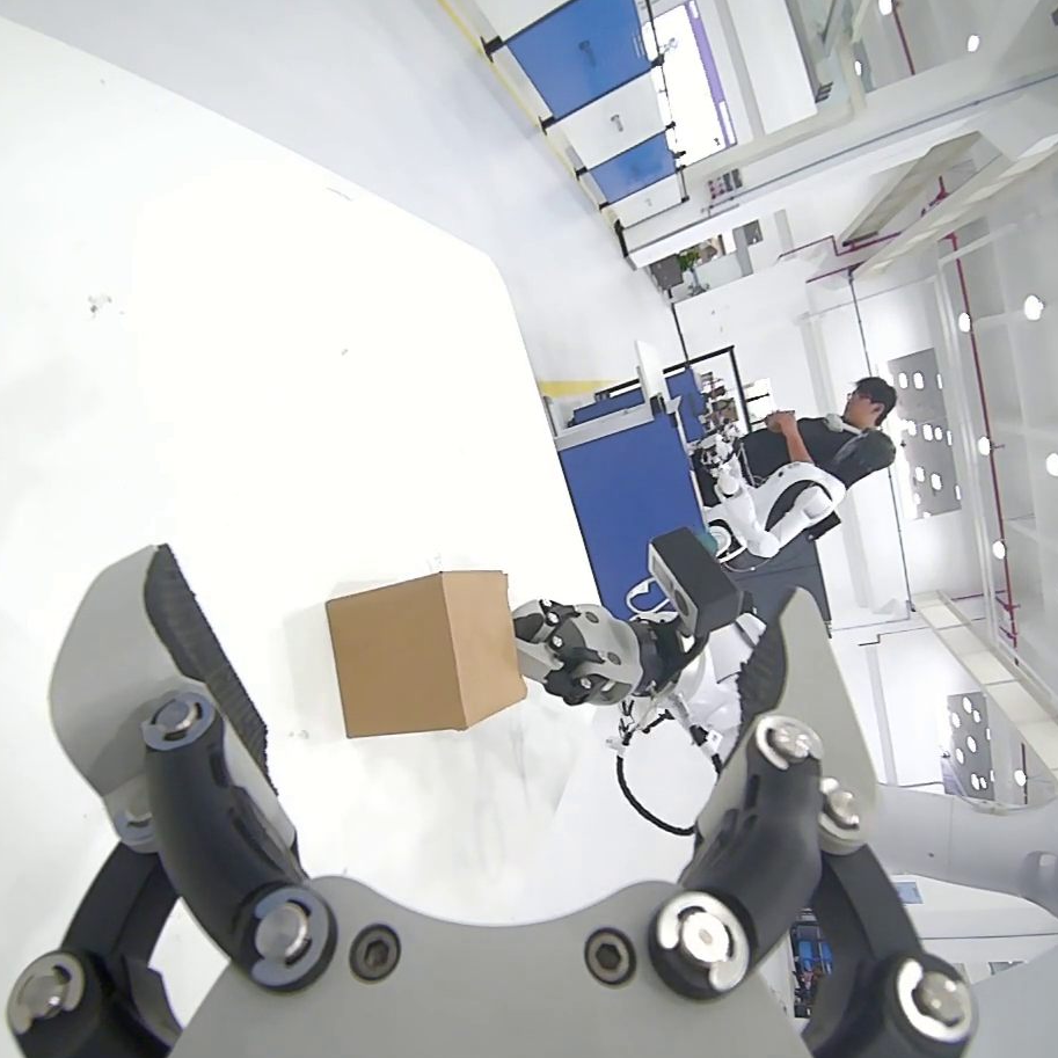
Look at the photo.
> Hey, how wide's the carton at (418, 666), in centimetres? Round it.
11 cm
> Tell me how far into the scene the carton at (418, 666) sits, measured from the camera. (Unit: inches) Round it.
12 in
